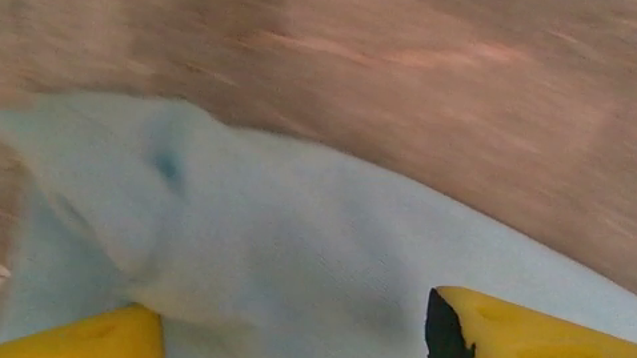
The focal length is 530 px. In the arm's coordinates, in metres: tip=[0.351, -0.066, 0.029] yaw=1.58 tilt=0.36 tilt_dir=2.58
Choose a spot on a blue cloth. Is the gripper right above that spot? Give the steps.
Blue cloth: pixel (288, 260)
Spot straight below the gripper: (283, 290)
Offset right in the picture ~ 0.002 m
Offset up in the picture ~ 0.006 m
Picture right, in the arm's axes = (cos(yaw), sin(yaw)) = (cos(1.58), sin(1.58)) = (-0.009, 1.000)
Picture up, in the arm's axes = (-sin(yaw), cos(yaw)) = (-1.000, -0.009)
Move = offset right * picture right + offset up * picture up = 0.002 * (-0.009, 1.000) + 0.006 * (-1.000, -0.009) = (-0.006, 0.002) m
Target = tip + move = (0.351, -0.066) + (-0.006, 0.002) = (0.345, -0.064) m
Distance to move = sqrt((-0.006)**2 + 0.002**2) = 0.006 m
Lined up (within 0.02 m)? 0.006 < 0.02, so yes
